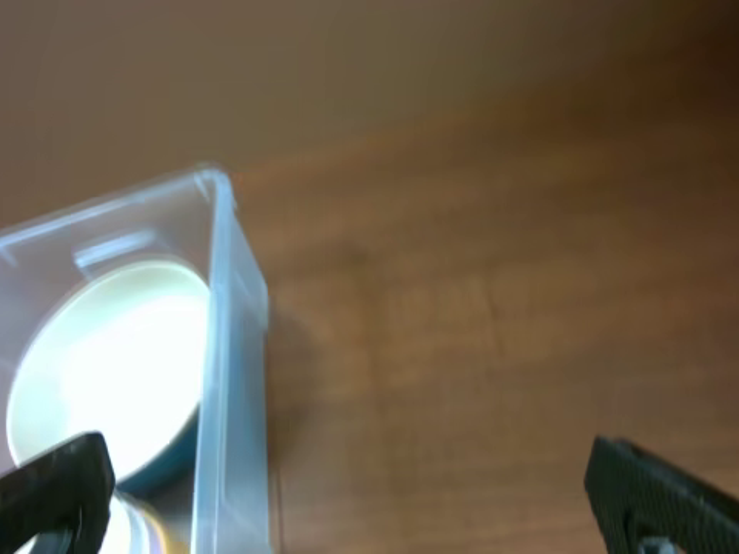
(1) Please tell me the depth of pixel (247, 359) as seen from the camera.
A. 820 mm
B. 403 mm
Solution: B.
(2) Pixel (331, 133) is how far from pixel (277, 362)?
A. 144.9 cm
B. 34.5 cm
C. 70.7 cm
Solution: B.
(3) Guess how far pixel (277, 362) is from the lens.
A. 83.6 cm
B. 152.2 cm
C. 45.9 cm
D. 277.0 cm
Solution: C.
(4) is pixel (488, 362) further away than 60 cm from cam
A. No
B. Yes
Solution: A.
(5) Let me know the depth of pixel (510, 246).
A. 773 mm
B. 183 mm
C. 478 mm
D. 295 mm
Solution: C.
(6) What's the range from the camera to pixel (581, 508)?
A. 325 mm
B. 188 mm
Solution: A.
